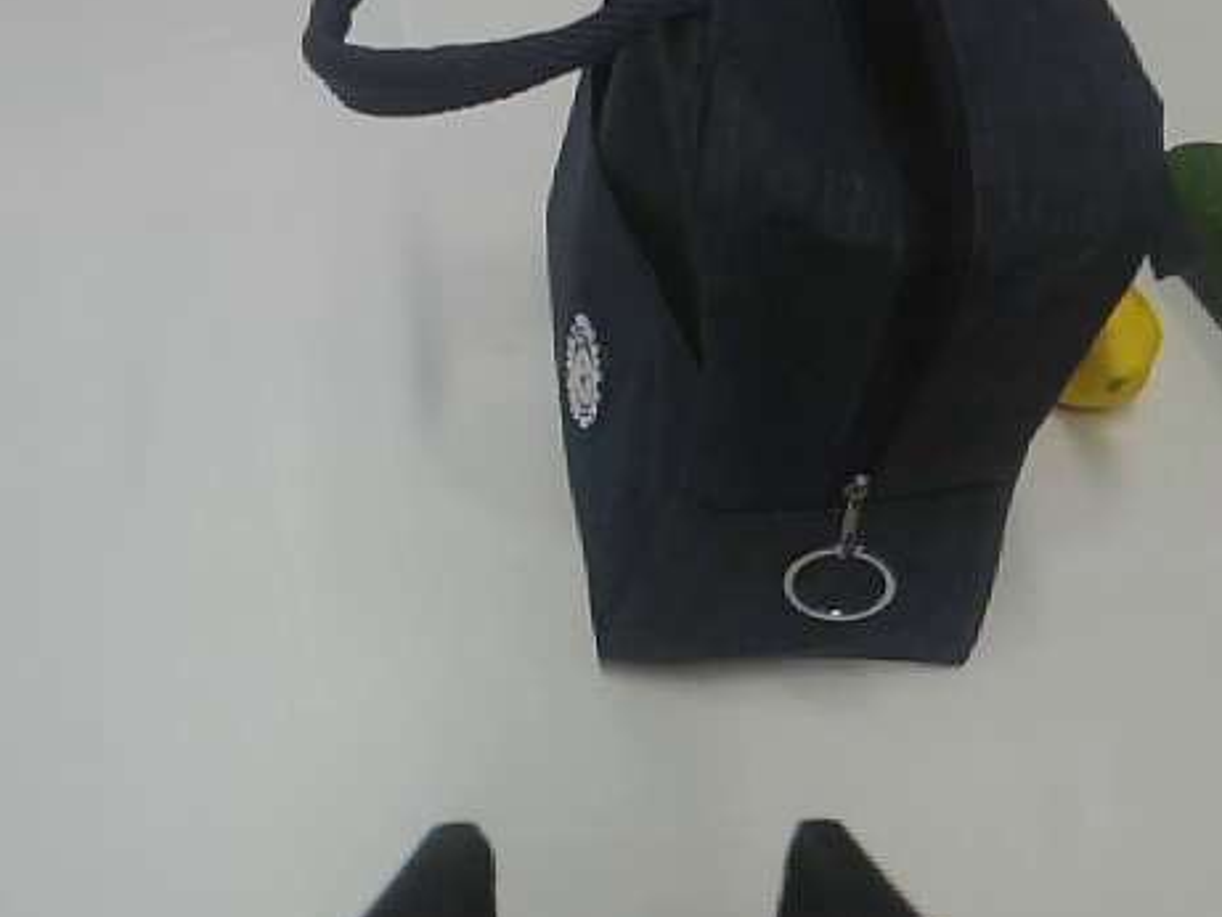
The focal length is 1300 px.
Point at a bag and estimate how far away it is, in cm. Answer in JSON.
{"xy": [857, 210], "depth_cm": 29.7}
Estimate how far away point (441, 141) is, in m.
0.573
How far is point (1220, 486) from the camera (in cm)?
48.3
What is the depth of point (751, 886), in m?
0.381
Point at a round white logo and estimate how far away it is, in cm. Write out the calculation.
Position in the image: (587, 377)
Edge pixels: (584, 316), (584, 428)
Apparent span = 428 - 316 = 112 px
True span ≈ 3.5 cm
Depth = focal length · true span / apparent span = 1300 · 3.5 / 112 = 40.6 cm
